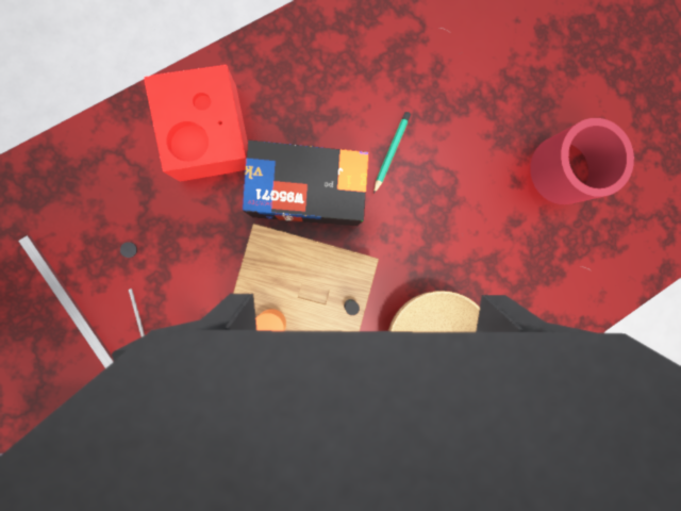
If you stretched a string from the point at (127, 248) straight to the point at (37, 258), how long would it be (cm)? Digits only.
10
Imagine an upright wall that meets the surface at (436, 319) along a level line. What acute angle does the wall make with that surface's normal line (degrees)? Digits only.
0
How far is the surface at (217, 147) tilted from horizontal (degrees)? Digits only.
0
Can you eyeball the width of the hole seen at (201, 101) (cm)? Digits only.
2
